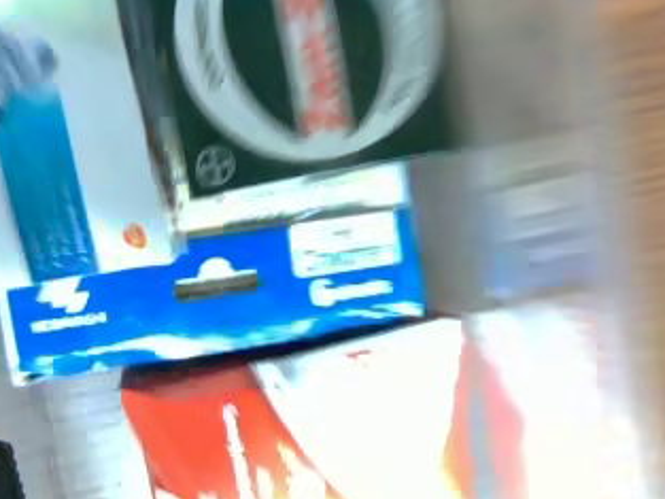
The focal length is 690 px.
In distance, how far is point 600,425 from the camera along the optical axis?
0.222m

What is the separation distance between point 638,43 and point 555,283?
0.079m

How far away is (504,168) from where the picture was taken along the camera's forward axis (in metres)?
0.209

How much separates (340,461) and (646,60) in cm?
15.4

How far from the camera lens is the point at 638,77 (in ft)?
0.700

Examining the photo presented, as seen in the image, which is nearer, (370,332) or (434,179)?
(370,332)

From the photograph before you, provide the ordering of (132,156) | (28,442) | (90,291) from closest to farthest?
(132,156) → (90,291) → (28,442)

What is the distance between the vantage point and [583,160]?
0.213m

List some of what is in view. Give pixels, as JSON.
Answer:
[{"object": "white ring", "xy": [307, 37]}]

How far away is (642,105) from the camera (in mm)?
214

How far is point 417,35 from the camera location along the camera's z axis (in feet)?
0.468

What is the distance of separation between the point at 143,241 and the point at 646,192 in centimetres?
16.0

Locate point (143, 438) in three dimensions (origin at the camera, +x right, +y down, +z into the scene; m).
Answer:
(-0.044, 0.044, 0.163)

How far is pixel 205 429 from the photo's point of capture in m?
0.159

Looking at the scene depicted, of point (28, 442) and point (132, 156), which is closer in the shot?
point (132, 156)

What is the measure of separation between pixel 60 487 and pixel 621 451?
0.567 ft

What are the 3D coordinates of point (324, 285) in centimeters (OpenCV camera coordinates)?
(-0.2, 0.9, 16.7)

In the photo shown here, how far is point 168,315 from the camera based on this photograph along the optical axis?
6.38 inches
